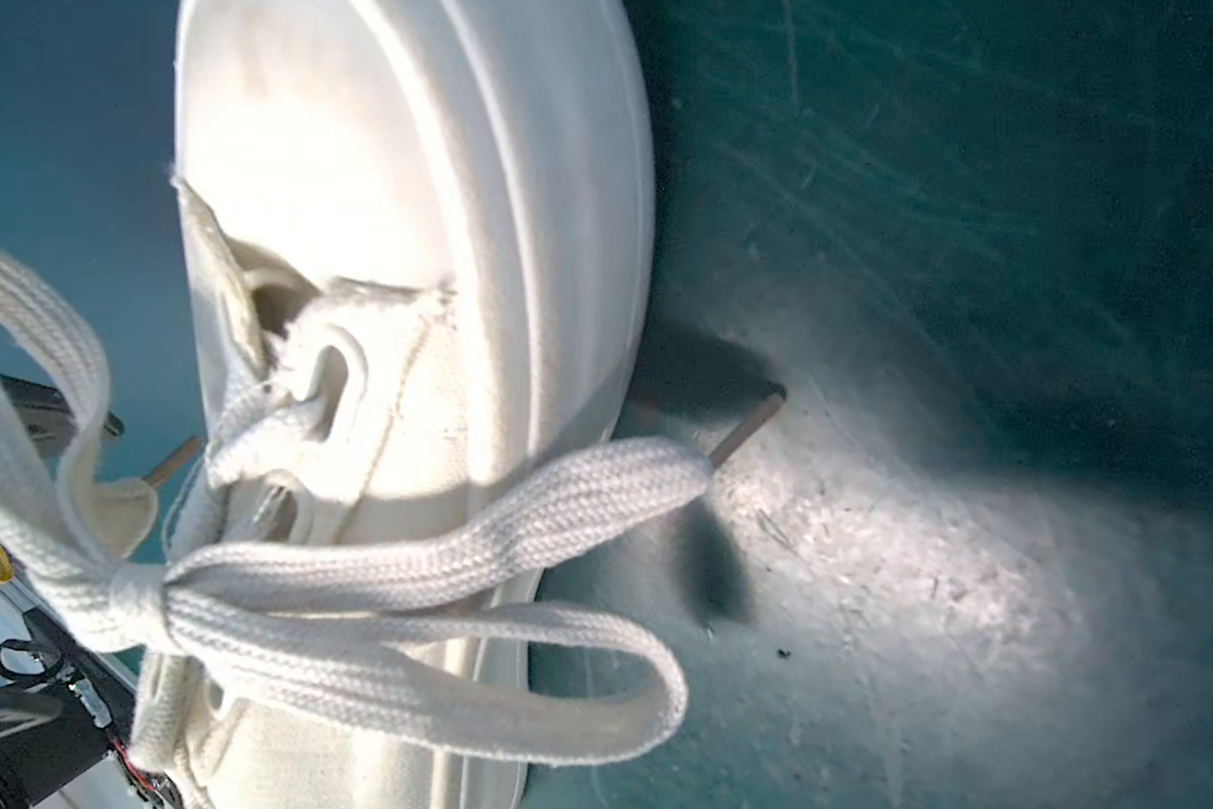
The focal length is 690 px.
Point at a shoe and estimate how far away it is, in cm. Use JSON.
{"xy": [418, 183], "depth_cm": 9.8}
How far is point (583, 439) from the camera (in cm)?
12.8
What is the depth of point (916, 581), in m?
0.125
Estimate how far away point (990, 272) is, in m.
0.101
